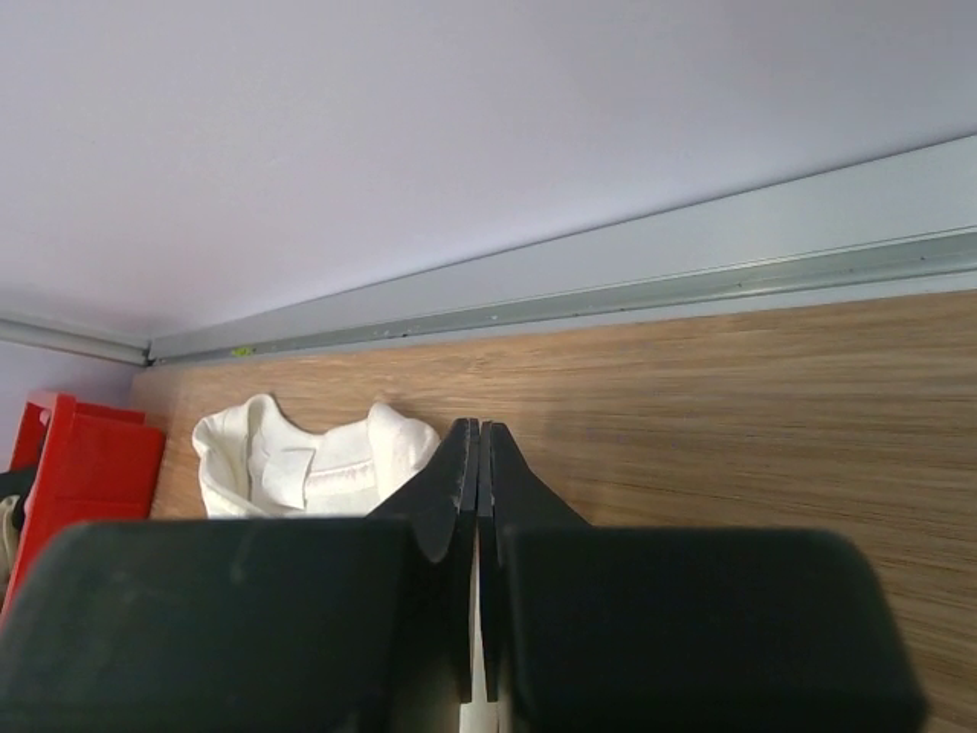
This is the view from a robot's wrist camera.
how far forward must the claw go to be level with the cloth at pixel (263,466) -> about 68 mm
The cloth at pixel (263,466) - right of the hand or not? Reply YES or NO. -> NO
